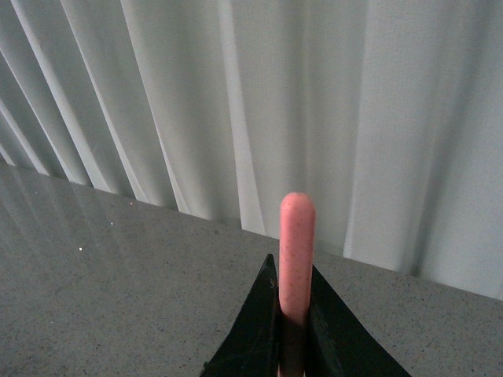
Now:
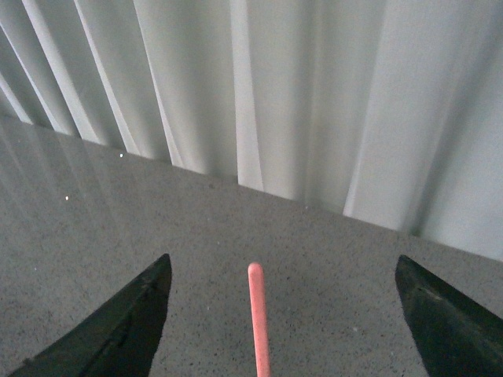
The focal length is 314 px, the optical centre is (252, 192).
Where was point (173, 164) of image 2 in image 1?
[179, 211]
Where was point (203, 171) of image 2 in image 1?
[207, 217]
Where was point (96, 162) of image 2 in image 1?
[107, 211]
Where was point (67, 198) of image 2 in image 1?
[80, 249]
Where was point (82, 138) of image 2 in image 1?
[95, 188]
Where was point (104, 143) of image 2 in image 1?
[115, 192]
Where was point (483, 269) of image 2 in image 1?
[482, 309]
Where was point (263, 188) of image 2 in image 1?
[265, 232]
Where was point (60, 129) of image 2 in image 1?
[74, 179]
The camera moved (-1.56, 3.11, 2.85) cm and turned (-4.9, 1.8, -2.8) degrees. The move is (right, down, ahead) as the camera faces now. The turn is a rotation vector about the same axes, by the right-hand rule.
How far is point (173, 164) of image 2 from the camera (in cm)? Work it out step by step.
Match in image 1: (179, 211)
Lens distortion: small
Without the rotation = (179, 211) rotated by (4.9, -1.8, 2.8) degrees = (168, 180)
Shift in y = 180 - 164 = 16 px
Pixels from centre = 180 - 192 = -12 px
Depth = (focal length * move down - pixels from centre * move ahead) / shift = (314 * 3.11 - (-12) * 2.85) / 16 = (976.54 - (-34.2)) / 16 = 1010.74 / 16 = 63.2 cm
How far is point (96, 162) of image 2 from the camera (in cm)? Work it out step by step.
Match in image 1: (107, 211)
Lens distortion: small
Without the rotation = (107, 211) rotated by (4.9, -1.8, 2.8) degrees = (95, 177)
Shift in y = 177 - 162 = 15 px
Pixels from centre = 177 - 192 = -15 px
Depth = (focal length * move down - pixels from centre * move ahead) / shift = (314 * 3.11 - (-15) * 2.85) / 15 = (976.54 - (-42.75)) / 15 = 1019.29 / 15 = 68.0 cm
